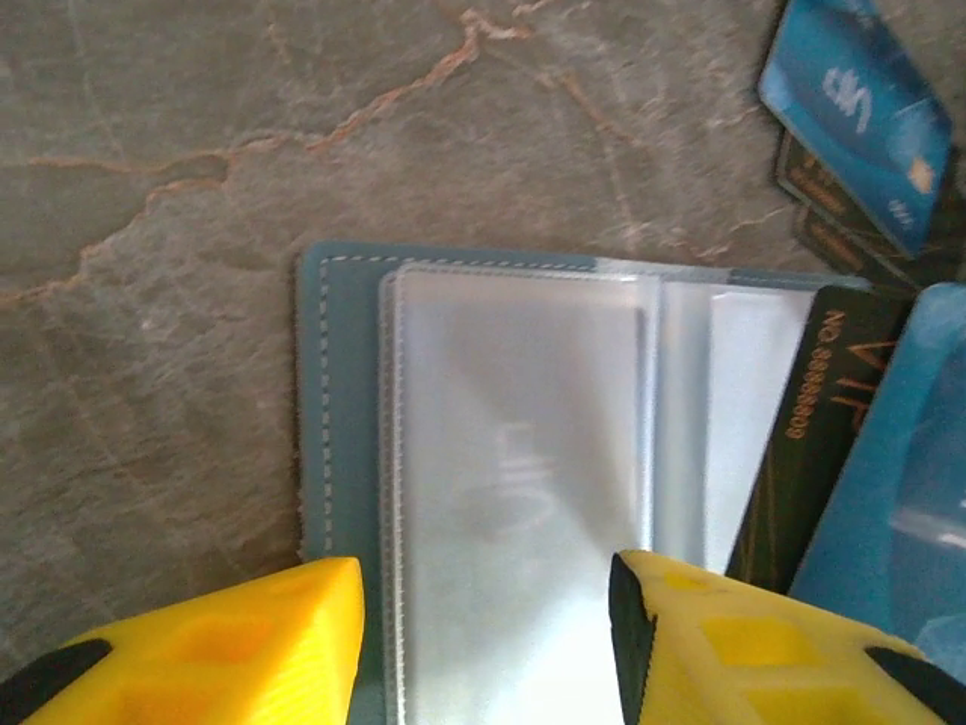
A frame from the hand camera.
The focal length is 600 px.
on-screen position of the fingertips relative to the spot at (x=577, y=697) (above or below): above
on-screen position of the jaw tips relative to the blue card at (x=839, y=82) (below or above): below
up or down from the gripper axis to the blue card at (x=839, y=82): up
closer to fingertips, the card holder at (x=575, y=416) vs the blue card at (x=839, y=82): the card holder
